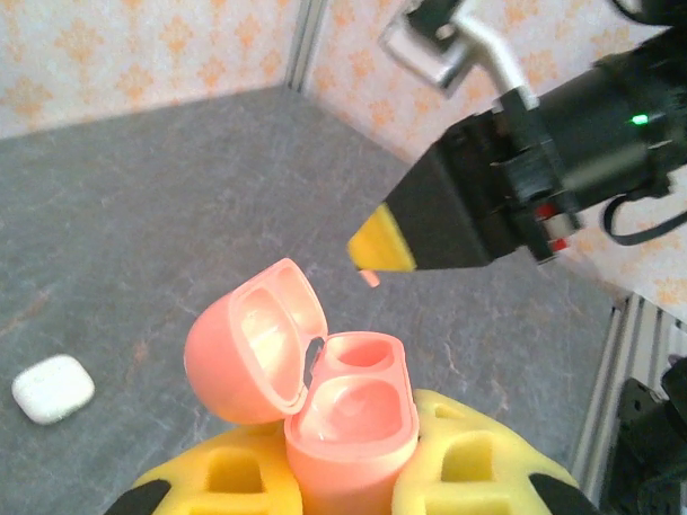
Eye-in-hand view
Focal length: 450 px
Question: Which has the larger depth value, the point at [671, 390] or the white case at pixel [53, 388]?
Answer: The point at [671, 390]

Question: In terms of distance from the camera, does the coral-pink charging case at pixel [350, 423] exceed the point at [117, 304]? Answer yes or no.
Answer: No

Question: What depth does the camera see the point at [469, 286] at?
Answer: 0.588 meters

